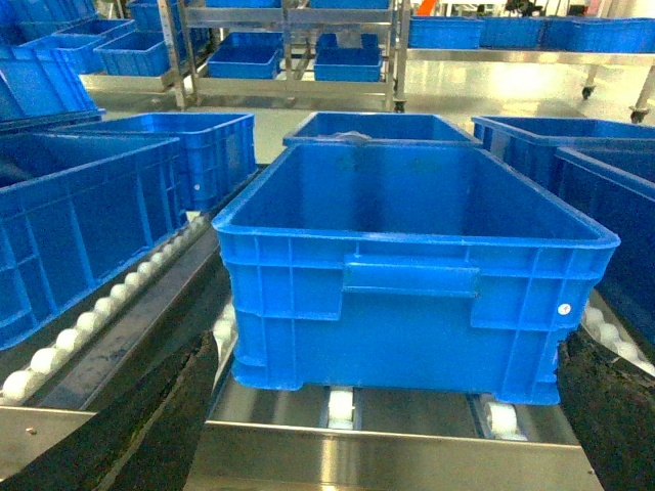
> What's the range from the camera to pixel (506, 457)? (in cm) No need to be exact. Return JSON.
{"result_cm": 32}
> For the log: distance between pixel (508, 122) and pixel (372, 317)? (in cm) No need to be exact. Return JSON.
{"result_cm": 90}
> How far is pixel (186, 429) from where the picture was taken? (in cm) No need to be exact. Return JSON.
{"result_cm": 9}
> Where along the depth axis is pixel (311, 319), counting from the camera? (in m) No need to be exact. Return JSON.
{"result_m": 0.35}
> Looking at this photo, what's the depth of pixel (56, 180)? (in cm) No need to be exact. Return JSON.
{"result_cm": 47}
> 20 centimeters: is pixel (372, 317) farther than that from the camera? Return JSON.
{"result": true}
